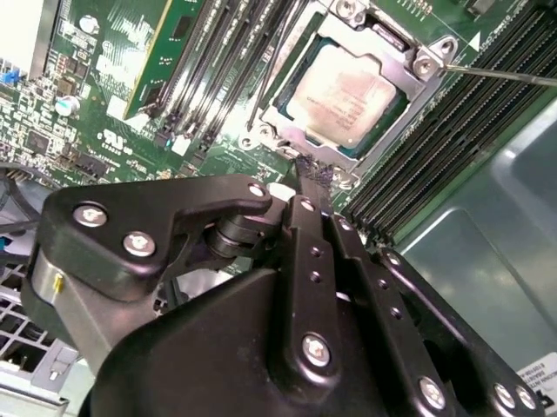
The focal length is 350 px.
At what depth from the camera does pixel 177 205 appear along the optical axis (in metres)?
0.09

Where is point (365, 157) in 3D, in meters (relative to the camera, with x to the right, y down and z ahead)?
(0.049, -0.027, 0.191)

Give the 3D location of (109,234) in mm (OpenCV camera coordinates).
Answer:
(-33, 6, 68)

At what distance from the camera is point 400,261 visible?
0.399 ft

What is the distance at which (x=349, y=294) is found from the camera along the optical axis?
0.10m

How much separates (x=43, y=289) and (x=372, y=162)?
16.4cm

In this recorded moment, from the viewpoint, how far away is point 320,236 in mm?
108

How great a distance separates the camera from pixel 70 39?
16.7 cm

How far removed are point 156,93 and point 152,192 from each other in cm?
9.8

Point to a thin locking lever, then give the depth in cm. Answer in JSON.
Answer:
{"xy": [506, 76], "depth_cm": 12.7}

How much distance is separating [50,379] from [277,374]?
0.20m

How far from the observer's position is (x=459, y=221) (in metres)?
0.19

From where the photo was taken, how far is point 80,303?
0.216 feet

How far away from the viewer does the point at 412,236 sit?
218mm

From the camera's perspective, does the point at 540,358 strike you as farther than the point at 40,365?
No

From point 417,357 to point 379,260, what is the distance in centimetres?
4.8

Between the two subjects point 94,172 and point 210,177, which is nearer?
point 210,177

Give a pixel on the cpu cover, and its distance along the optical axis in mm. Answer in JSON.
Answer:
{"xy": [417, 99], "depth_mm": 173}

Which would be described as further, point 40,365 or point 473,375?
point 40,365
